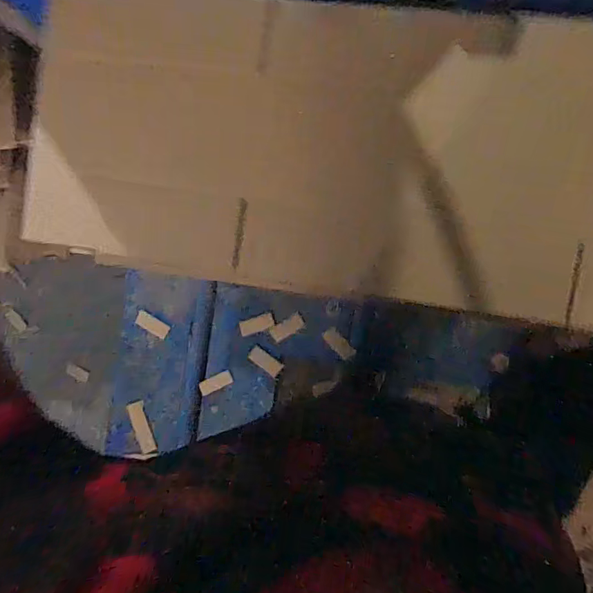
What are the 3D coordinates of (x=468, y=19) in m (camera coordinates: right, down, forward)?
(0.172, -0.276, 0.454)

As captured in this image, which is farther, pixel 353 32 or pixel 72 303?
pixel 72 303

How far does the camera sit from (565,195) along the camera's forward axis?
0.44m

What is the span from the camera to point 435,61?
0.45 metres

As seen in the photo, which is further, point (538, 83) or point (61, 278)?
point (61, 278)

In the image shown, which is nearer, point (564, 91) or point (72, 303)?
point (564, 91)

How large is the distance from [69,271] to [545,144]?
0.51 metres

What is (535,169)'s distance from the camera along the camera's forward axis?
1.469 ft

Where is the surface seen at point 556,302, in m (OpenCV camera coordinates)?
(0.252, 0.006, 0.441)

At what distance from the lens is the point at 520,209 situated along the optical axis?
0.46 m

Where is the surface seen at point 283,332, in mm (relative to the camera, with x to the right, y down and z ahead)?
(-13, 37, 476)

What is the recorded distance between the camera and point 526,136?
447mm

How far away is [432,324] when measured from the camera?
0.46 meters

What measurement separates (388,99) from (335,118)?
0.06 metres

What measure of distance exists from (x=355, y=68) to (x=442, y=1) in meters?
0.10

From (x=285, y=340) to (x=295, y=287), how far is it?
57 millimetres

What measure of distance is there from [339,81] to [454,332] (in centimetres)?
27.9

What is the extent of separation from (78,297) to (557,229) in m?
0.52

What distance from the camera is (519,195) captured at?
45.6 cm

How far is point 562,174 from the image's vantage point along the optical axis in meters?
0.44

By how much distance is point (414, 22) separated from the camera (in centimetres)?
45.6
